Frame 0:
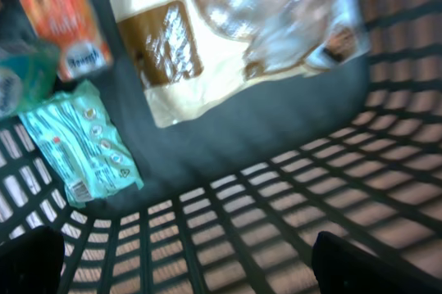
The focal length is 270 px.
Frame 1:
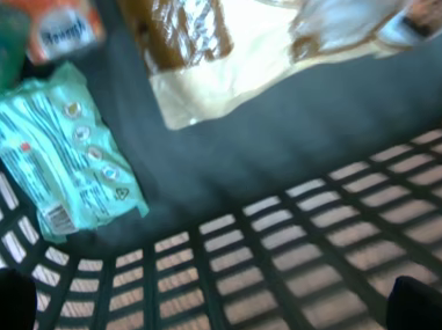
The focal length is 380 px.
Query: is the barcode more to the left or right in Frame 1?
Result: Left.
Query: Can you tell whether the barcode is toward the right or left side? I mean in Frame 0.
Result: Left.
